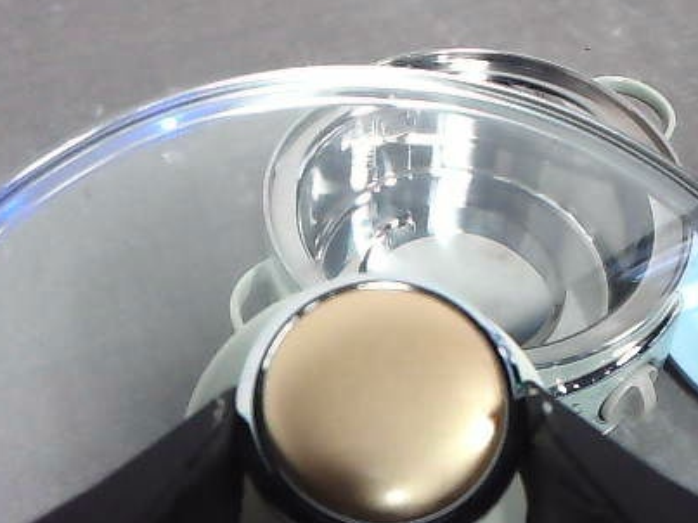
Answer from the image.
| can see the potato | No. |
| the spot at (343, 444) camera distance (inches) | 4.2 |
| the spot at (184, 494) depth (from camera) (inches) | 3.8 |
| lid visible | Yes. |
